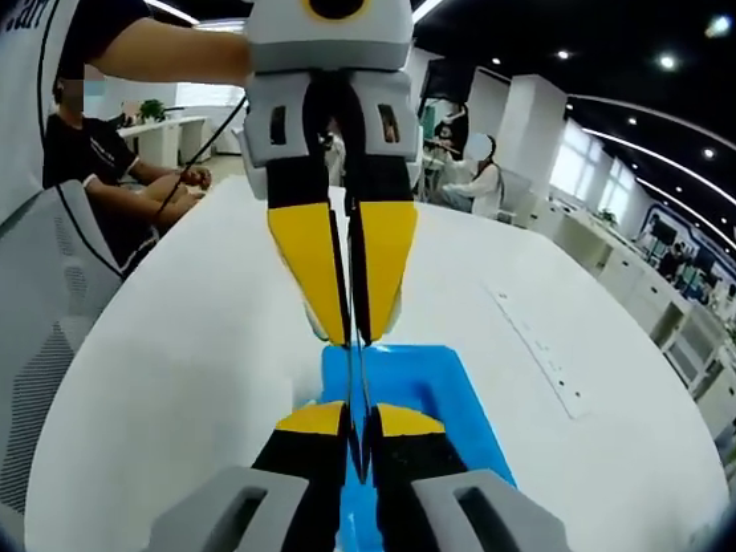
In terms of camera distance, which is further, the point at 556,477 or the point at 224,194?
the point at 224,194

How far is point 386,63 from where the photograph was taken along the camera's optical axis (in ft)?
0.355

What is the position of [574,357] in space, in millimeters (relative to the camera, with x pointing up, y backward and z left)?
(-132, -352, -338)

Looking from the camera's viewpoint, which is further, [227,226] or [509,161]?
[509,161]

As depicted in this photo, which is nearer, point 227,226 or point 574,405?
point 574,405

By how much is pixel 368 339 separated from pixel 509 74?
516.5 cm

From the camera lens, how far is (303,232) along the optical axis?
0.297ft

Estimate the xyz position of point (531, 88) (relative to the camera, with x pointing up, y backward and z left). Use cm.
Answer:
(275.2, -290.5, -240.0)

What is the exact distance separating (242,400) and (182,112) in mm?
4940

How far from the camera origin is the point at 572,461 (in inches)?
7.71

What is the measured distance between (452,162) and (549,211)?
1.487m

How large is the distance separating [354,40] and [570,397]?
42.9 cm

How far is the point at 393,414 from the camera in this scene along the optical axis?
9.4cm

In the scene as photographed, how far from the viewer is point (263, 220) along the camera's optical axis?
505 millimetres

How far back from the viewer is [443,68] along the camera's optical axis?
1497 millimetres

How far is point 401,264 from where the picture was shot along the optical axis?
0.311 ft

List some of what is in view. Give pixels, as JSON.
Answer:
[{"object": "tweezers", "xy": [365, 380]}]

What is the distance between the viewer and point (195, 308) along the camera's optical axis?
0.906 ft
